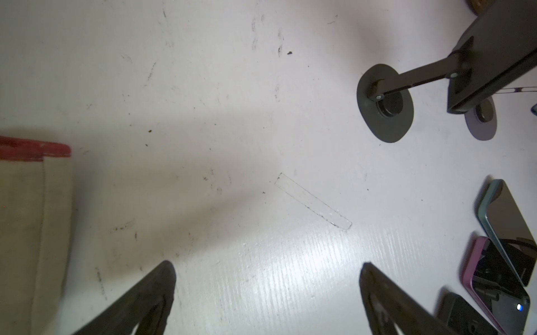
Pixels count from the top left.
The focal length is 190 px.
**How far must I translate sideways so my jaws align with the mounted phone at pixel (463, 319)? Tell me briefly.**
About 22.5 centimeters right.

**State the up/down offset of the mounted phone at pixel (463, 319) from the gripper's pointing line in the end effector's frame. Tell me briefly.**
Approximately 15.6 centimeters down.

**How much more forward travel do the fingers need to be level with the mounted phone at pixel (463, 319)? Tell me briefly.**
Around 5.4 centimeters forward.

